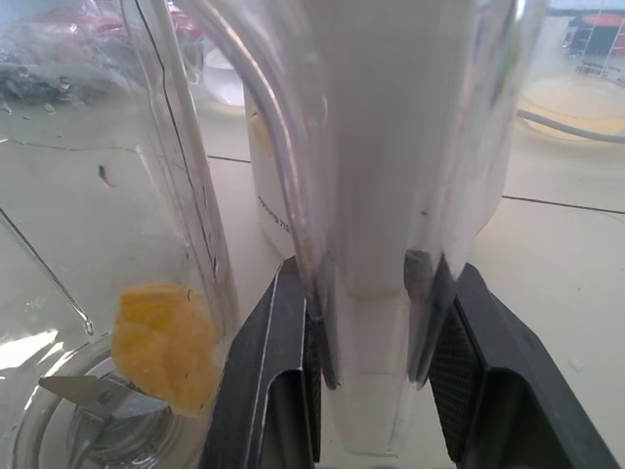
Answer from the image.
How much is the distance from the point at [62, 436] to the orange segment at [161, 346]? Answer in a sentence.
Between the point at [62, 436] and the orange segment at [161, 346], the distance is 2.1 in.
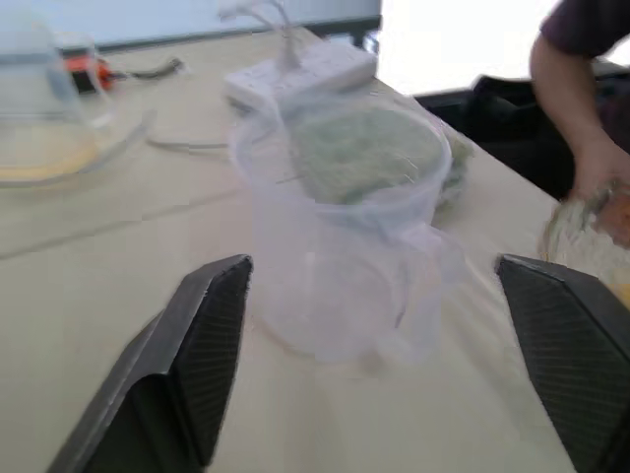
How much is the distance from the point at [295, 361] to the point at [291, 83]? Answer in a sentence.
Between the point at [295, 361] and the point at [291, 83], the distance is 12.6 in.
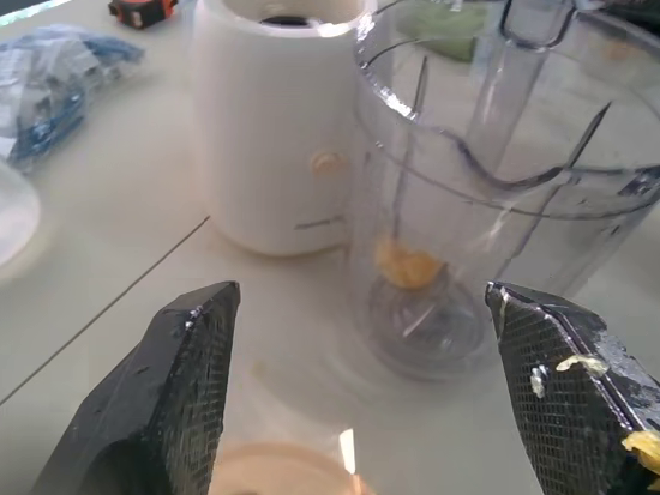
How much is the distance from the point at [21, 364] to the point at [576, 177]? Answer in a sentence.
Between the point at [21, 364] and the point at [576, 177], the distance is 11.6 in.
